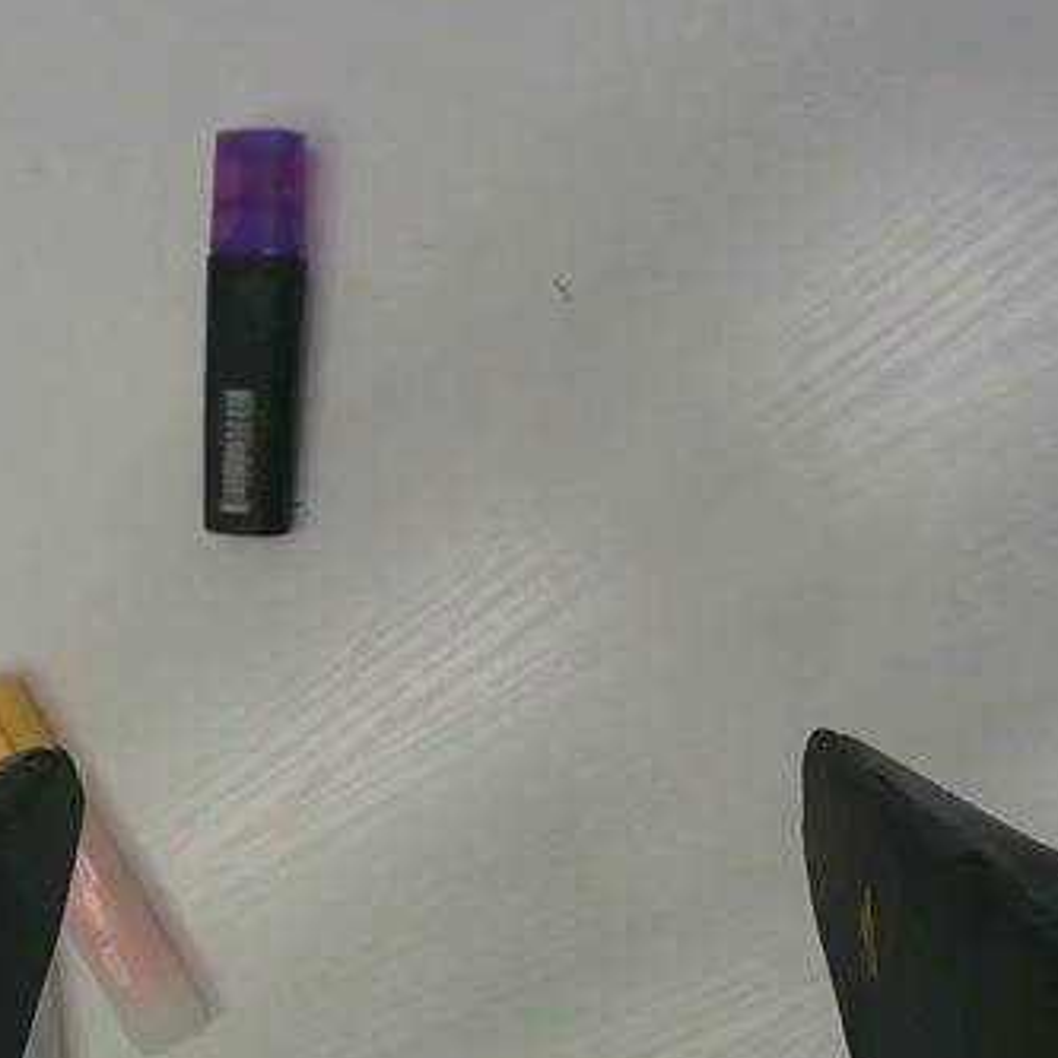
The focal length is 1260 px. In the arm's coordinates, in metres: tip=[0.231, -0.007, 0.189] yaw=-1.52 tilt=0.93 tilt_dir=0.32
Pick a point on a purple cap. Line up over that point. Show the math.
Purple cap: at (258, 163)
Where the gripper would land: (694, 692)
Offset right in the picture ≈ -0.103 m
Offset up in the picture ≈ 0.135 m
Picture right, in the arm's axes = (cos(yaw), sin(yaw)) = (cos(-1.52), sin(-1.52)) = (0.051, -0.999)
Picture up, in the arm's axes = (-sin(yaw), cos(yaw)) = (0.999, 0.051)
Move = offset right × picture right + offset up × picture up = -0.103 × (0.051, -0.999) + 0.135 × (0.999, 0.051) = (0.130, 0.110) m
New position = tip + move = (0.231, -0.007) + (0.130, 0.110) = (0.361, 0.103) m
Length of the move = √(0.130² + 0.110²) = 0.170 m
Lined up before moving (within 0.02 m)? 0.170 ≥ 0.02, so no
